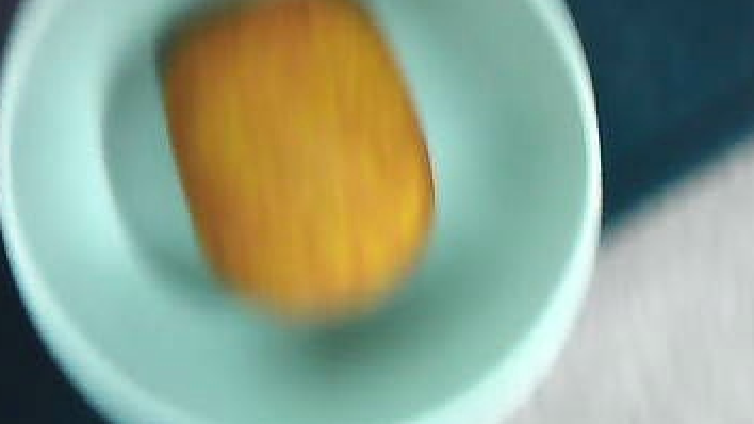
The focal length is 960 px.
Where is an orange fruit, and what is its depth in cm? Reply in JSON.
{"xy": [299, 148], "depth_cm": 20.7}
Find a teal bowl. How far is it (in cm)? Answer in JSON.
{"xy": [533, 84], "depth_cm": 21.7}
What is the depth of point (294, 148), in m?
0.207
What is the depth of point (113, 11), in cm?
20.9
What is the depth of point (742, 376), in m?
0.273
